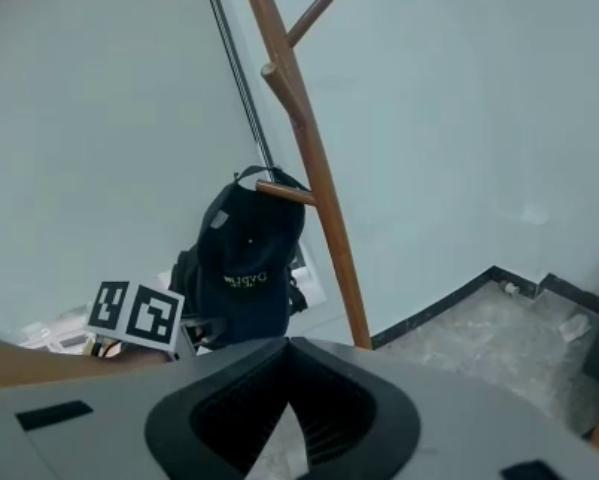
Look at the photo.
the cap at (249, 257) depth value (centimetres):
33
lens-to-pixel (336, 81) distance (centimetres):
56
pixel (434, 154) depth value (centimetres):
71
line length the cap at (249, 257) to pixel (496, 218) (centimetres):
115
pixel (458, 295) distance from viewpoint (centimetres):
97
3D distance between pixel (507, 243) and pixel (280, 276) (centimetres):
121
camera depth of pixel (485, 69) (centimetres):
61
